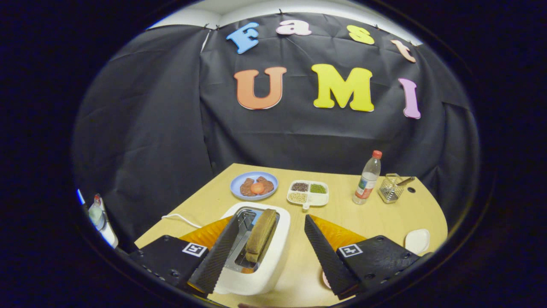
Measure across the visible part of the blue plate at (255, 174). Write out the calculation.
Actual size ~ 20.3 cm
Edges: (230, 186), (277, 186)
Size in pixels = 277 - 230 = 47 px
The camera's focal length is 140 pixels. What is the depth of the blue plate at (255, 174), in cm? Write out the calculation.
Distance from the camera = focal length * actual size / size in pixels = 140 * 20.3 / 47 = 60.5 cm
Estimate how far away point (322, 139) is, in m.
0.74
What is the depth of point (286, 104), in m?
0.72
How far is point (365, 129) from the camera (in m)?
0.66
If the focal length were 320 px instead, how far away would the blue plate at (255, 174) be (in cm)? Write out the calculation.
Distance from the camera = focal length * actual size / size in pixels = 320 * 20.3 / 47 = 138.2 cm
